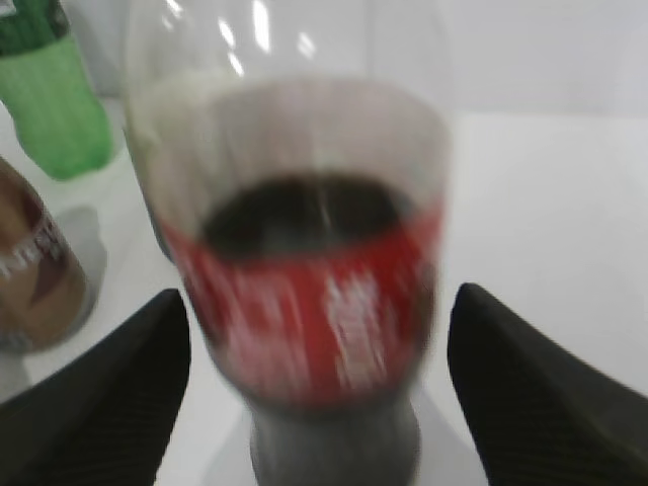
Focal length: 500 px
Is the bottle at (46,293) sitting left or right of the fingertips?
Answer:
left
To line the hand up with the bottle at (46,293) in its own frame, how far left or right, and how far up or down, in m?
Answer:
left by 0.118; down by 0.044
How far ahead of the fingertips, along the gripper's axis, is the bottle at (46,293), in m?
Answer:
0.089
